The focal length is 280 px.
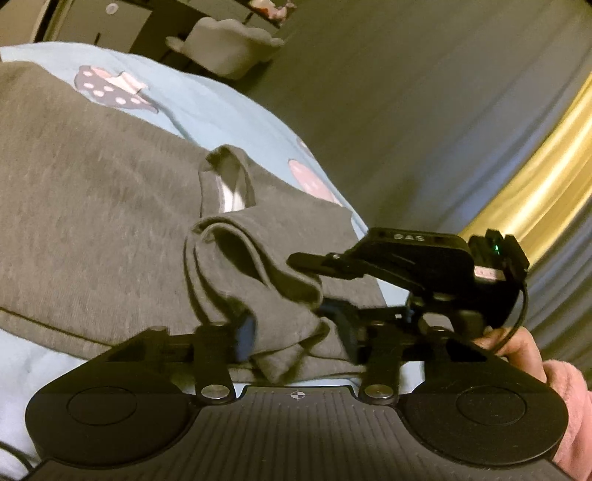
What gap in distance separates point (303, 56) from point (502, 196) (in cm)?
120.3

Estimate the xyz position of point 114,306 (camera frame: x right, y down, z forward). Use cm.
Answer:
(-10.4, 3.7, 13.3)

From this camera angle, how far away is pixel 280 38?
51.40 inches

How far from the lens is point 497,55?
78.1 cm

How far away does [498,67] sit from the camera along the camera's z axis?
799 millimetres

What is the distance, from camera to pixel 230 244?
20.1 cm

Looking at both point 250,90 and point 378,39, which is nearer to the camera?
point 378,39

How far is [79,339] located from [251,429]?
0.122 meters

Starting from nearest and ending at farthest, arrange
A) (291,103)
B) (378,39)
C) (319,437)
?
(319,437), (378,39), (291,103)

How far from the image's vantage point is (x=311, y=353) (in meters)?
0.188

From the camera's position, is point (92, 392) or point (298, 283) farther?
point (298, 283)

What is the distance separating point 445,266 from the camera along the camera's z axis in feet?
0.643

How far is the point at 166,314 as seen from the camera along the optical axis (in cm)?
15.1

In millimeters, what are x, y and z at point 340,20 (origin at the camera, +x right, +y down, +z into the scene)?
(226, -1155, 1116)

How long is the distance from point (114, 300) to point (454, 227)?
1.178 m

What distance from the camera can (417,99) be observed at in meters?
1.024

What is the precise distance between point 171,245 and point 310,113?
1282 millimetres

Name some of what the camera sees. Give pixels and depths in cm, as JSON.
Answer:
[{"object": "grey pants", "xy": [92, 206], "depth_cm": 15.2}, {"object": "blue bedsheet", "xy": [207, 103], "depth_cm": 45.1}]
